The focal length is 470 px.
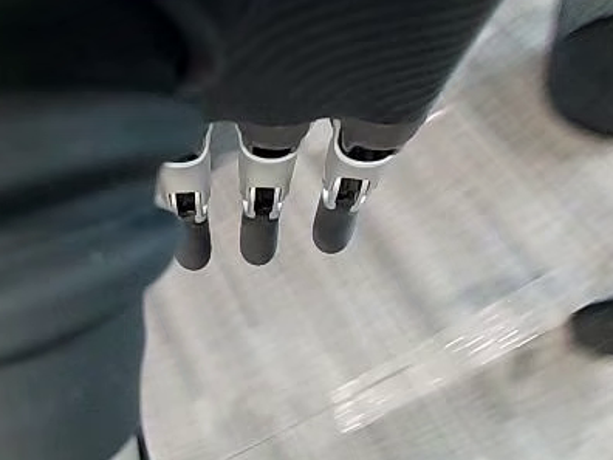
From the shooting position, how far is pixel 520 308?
57.3 centimetres

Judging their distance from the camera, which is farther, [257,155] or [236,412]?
[236,412]

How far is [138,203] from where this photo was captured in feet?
0.181

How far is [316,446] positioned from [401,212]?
1.046 feet

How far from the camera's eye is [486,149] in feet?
2.144

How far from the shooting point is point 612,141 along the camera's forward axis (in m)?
0.623

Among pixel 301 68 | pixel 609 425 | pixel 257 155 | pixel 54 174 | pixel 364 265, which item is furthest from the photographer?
pixel 364 265

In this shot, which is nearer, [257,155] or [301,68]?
[301,68]

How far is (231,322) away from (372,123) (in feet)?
1.904

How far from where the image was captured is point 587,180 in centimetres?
61.2

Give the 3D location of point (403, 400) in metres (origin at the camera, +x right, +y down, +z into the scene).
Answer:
(0.113, 0.203, 0.561)

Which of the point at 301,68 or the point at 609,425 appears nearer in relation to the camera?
the point at 301,68

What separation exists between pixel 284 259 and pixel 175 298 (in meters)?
0.178

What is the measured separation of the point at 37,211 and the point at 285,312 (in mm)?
599

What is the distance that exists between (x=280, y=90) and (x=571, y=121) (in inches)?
25.78

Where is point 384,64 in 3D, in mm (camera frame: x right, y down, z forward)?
(11, -23, 72)

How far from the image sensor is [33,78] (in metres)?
0.041

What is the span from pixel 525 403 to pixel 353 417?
185 mm

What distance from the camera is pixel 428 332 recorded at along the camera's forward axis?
583mm

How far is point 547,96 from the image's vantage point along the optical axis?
657mm

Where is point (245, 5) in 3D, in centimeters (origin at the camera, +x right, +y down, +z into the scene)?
(-0.7, -2.5, 5.5)

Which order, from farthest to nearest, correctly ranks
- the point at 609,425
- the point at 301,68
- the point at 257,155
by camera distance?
the point at 609,425, the point at 257,155, the point at 301,68

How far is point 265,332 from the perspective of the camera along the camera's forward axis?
630 mm
